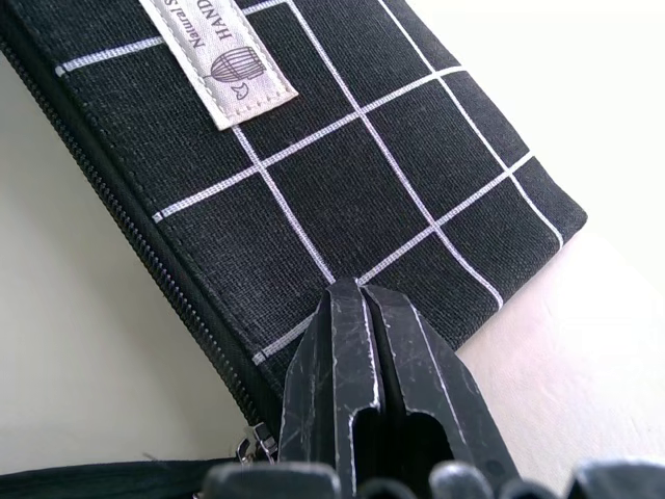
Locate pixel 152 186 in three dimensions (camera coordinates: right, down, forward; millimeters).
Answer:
(-40, -15, 94)

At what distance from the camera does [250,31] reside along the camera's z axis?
0.377 feet

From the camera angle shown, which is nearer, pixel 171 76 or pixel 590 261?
pixel 171 76

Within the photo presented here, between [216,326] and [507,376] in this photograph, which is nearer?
[216,326]

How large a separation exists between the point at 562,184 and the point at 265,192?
116mm

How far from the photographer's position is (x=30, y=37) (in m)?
0.097

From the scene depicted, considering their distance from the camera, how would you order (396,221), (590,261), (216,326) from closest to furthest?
(216,326)
(396,221)
(590,261)

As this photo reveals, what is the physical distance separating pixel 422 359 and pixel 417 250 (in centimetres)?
5.2

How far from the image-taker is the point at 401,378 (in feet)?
0.202

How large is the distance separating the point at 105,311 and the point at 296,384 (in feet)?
0.218

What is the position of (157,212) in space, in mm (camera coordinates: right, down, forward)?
(-39, -8, 93)

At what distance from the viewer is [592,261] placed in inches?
5.72

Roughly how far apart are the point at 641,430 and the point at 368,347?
112mm

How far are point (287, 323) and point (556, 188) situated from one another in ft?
0.338

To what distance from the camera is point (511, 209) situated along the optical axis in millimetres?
129

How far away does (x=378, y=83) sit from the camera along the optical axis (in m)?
0.125

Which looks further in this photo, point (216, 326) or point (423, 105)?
point (423, 105)

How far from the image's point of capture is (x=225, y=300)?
0.300ft

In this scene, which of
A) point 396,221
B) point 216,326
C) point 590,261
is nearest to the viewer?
point 216,326

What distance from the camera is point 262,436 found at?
0.087 m

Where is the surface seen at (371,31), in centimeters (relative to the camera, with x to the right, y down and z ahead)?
(1.4, -6.9, 13.0)

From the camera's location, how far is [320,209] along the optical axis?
0.108 metres
